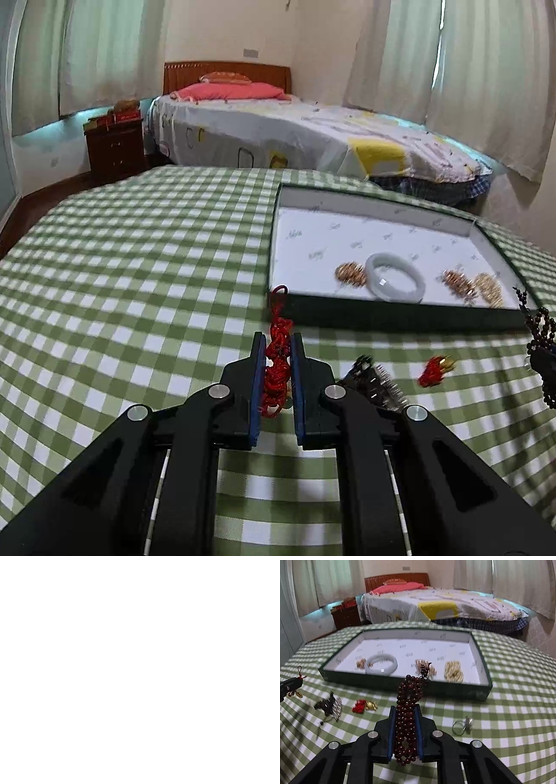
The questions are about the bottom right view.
Distance of the tray at (374, 678) relative to the spot at (451, 746), in centimetres? Answer: 16.5
Is it the tray at (374, 678) or the spot at (413, 733) that's farther from the camera? Answer: tray at (374, 678)
What is the distance between the spot at (496, 743) and the spot at (385, 727), measured point to point, in centimetres? Answer: 14.9
Compared to the spot at (451, 746), how much farther from the lens is the spot at (466, 716), in centimetres? Answer: 10.6
From this vantage point, how far off is the spot at (488, 720), in centimetres? Answer: 15.9
What distance separates the spot at (496, 743) from the camera, in centimetres? Answer: 13.0
How far is the spot at (488, 720) located from the spot at (413, 733), in centimetres? Answer: 12.5
